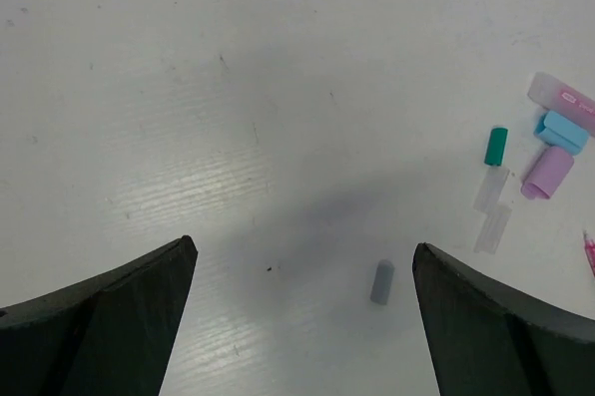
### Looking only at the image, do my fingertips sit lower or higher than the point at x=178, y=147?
The fingertips are lower in the image.

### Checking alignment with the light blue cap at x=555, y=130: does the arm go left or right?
Hmm, right.

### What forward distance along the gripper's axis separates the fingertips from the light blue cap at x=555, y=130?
6.6 inches or so.

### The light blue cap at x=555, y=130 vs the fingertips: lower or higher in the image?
In the image, the light blue cap at x=555, y=130 appears higher than the fingertips.

